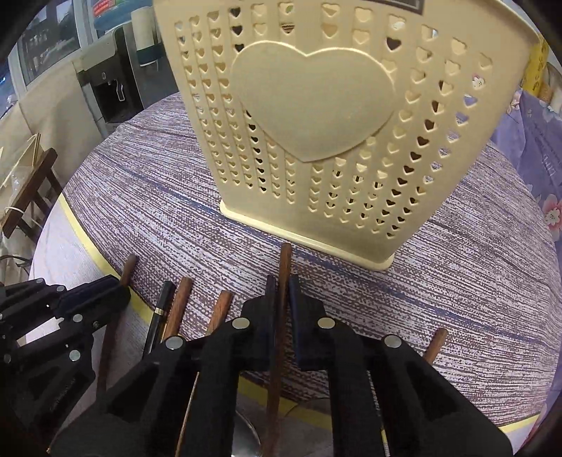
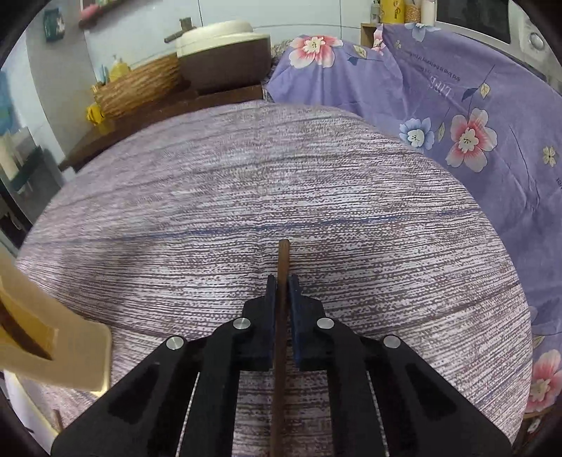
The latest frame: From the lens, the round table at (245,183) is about 19.7 centimeters away.
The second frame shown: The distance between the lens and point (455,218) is 14.6 centimeters.
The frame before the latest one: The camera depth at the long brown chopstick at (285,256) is 13.4 centimeters.
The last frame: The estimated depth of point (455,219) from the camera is 14.5 centimeters.
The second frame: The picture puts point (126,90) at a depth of 39.2 centimeters.
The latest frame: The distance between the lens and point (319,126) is 24.9 centimeters.
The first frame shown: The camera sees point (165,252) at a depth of 14.3 centimeters.
